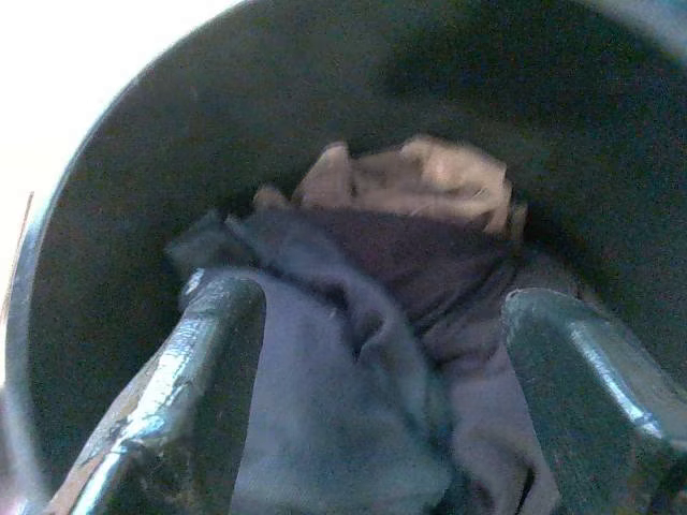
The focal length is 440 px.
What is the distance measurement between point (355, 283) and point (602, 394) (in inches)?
7.08

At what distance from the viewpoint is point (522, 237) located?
312 millimetres

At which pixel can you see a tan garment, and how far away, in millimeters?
[413, 181], 327 millimeters

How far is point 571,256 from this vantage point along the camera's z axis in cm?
28.9

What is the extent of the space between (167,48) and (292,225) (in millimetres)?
131

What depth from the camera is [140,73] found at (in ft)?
0.65

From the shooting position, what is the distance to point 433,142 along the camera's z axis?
0.31m

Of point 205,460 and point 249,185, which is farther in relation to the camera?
point 249,185

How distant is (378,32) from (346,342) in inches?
6.36

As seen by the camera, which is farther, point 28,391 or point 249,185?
point 249,185

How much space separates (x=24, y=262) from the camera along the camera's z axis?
0.580 ft

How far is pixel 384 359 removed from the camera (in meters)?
0.21

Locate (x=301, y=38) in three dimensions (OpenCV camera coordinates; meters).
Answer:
(-0.024, -0.114, 0.225)

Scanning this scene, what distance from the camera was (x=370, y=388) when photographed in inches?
7.82

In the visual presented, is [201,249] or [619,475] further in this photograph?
[201,249]

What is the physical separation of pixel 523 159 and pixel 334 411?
7.88 inches

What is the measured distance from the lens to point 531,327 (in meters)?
0.09

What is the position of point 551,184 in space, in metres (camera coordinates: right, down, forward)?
(0.129, -0.047, 0.277)
